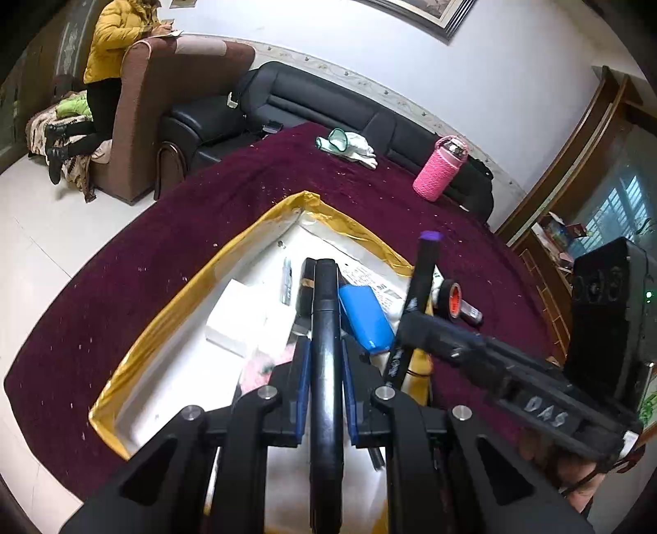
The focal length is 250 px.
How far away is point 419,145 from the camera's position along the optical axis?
4.475ft

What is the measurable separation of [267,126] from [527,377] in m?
1.534

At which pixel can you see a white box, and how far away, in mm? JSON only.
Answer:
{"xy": [238, 316], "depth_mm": 162}

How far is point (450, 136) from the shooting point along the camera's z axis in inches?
20.49

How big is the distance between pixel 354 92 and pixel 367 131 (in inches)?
12.00

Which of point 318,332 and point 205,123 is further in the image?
point 205,123

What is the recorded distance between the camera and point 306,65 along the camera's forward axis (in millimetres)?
1275

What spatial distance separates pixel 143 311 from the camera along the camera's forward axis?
155mm

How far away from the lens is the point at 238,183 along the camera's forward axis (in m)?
0.307

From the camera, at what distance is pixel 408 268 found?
0.295 m

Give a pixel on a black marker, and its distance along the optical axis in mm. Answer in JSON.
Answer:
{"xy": [325, 296], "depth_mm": 143}

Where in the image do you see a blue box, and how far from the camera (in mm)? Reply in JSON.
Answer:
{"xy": [366, 321], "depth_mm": 200}

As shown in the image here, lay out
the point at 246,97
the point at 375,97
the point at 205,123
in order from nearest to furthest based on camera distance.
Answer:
the point at 205,123 < the point at 246,97 < the point at 375,97

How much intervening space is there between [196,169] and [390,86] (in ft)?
4.357

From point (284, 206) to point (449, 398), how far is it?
0.274 metres

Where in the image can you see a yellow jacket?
(119, 41)

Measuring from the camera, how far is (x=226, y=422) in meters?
0.067

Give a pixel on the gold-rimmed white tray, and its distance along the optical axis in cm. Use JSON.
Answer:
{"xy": [164, 321], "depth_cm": 12.4}

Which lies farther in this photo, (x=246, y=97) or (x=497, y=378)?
(x=246, y=97)

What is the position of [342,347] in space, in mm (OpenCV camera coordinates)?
(8, 32, 114)

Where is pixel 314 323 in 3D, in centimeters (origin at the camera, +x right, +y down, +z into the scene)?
(-0.6, 2.3, 12.8)

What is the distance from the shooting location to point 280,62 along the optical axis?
126.2 cm
